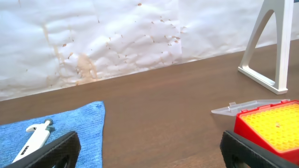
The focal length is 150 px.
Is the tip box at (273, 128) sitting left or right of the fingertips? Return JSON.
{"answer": "right"}
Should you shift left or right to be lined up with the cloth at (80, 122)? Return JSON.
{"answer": "left"}
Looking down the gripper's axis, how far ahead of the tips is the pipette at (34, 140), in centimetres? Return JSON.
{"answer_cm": 15}
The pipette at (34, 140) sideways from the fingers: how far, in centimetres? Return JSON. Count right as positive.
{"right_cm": -25}
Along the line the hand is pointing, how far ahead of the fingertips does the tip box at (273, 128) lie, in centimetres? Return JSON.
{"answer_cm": 12}
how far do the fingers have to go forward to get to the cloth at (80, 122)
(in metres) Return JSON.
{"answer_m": 0.22}
